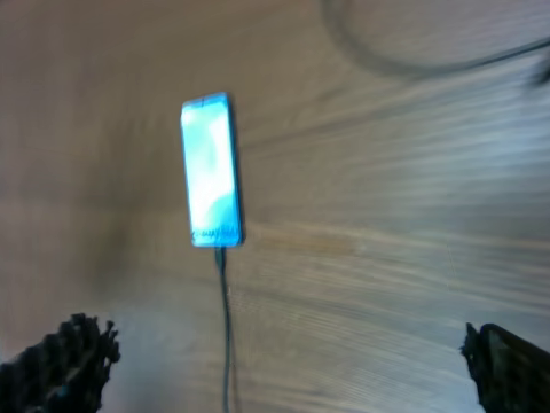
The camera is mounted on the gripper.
Tell me how much farther the gripper must advance to line up with the phone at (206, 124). (Unit: millimetres)
Answer:
about 330 mm
Lateral shift needed to align the end effector with the phone? (Unit: millimetres)
Answer:
left 100 mm
